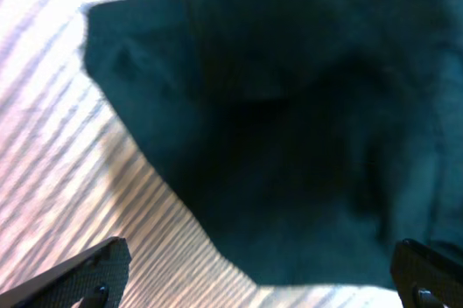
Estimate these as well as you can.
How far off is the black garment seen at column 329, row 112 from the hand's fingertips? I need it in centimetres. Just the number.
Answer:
6.1
